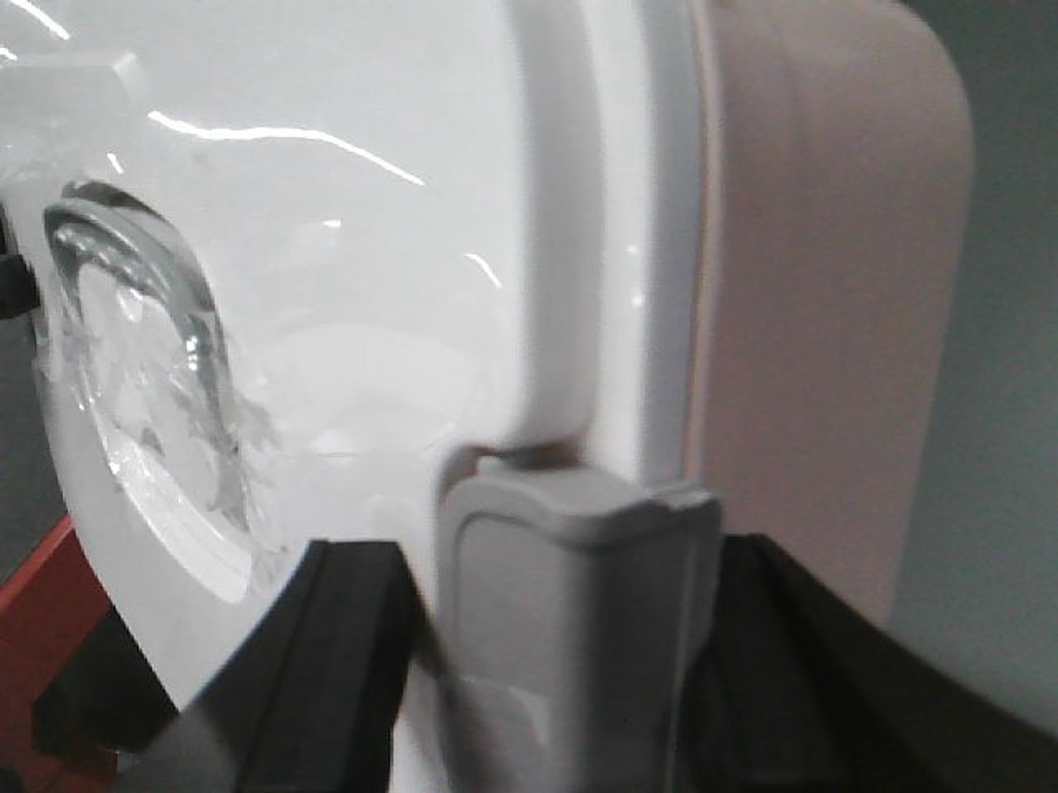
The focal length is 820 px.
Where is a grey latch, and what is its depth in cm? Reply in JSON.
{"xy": [579, 597], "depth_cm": 8.3}
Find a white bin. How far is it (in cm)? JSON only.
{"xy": [366, 217], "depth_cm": 10.8}
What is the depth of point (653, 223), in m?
0.09
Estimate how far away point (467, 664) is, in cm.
10.0
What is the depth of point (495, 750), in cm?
10.3
